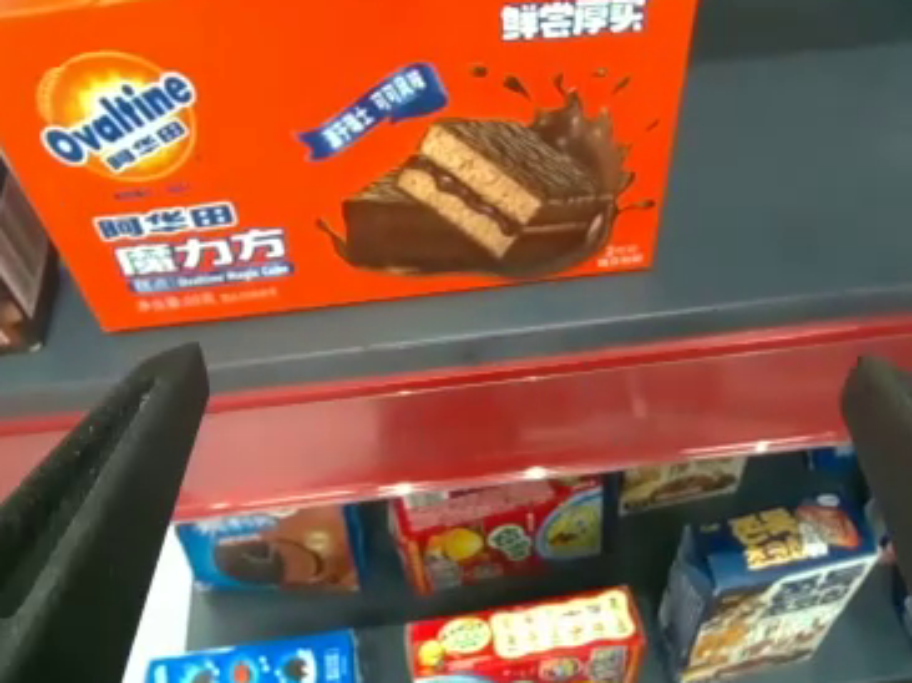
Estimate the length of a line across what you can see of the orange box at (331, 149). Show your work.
Real size ≈ 17.9 cm
Edge pixels: (3, 149), (669, 149)
Apparent size = 669 − 3 = 666 px
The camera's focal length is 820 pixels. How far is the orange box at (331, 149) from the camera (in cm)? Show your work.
Distance from the camera = focal length × real size ÷ apparent size = 820 × 17.9 ÷ 666 = 22.0 cm
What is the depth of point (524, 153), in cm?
22.7
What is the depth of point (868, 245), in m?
0.262
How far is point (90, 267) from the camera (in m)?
0.244
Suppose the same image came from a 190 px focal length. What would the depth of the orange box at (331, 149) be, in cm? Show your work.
Distance from the camera = focal length × real size ÷ apparent size = 190 × 17.9 ÷ 666 = 5.1 cm
